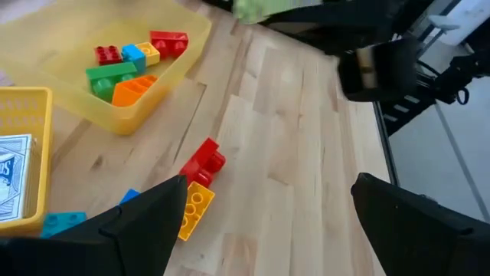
If the two vertical halves of the frame changed places, would the yellow brick at x=145, y=46 be found to the left of the centre line? No.
If you read the photo like a line of Hebrew text, does the yellow brick at x=145, y=46 come after or before the middle? After.
